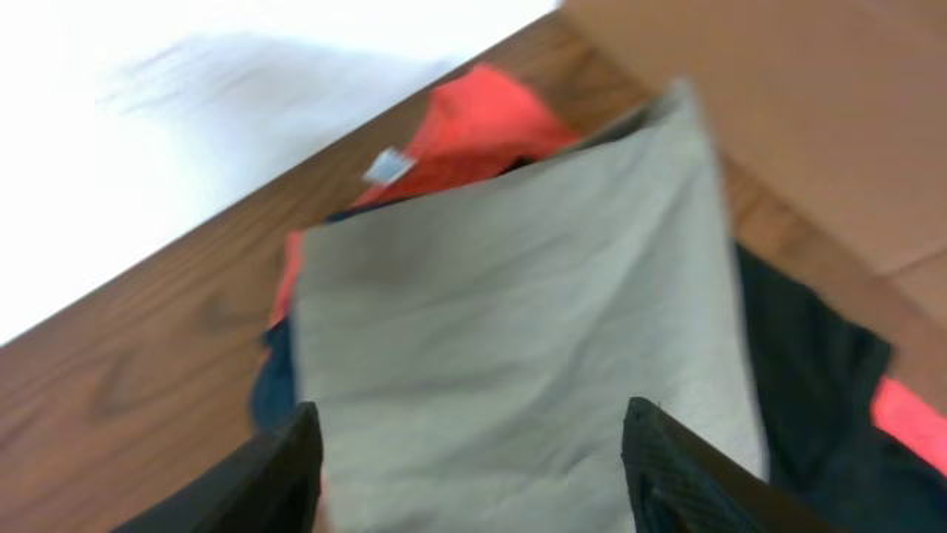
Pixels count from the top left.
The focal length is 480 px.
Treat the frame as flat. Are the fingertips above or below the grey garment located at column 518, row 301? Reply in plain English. In the frame, the fingertips are below the grey garment located at column 518, row 301.
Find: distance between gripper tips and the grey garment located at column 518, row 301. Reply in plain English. 8.7 in, roughly.
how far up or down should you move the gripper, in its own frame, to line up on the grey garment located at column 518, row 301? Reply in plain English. It's 3.2 in down.
